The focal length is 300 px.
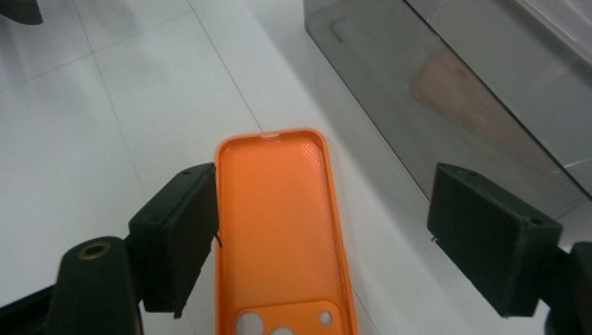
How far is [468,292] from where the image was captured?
0.174 metres

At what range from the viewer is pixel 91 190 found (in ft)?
0.689

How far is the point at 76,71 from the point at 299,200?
0.215 m

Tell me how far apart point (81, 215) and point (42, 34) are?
0.583 feet

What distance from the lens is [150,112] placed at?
9.10 inches

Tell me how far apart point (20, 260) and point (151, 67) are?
162 millimetres

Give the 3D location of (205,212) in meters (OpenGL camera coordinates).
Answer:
(-0.026, -0.013, -0.088)

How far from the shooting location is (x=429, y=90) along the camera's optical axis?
138mm

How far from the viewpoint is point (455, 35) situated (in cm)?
23.7

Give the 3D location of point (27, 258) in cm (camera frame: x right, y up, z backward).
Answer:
(-17.3, -5.9, -19.5)

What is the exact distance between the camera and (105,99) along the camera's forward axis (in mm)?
237

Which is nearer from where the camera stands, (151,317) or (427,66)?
(427,66)

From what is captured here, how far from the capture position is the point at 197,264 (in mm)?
82

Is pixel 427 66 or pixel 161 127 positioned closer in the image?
pixel 427 66

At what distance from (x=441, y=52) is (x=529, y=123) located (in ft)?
0.458

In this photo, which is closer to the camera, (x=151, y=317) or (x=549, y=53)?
(x=151, y=317)

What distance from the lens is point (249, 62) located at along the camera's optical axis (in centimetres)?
24.3

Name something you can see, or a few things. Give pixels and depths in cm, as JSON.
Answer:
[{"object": "orange case", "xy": [279, 231], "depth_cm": 19.0}]
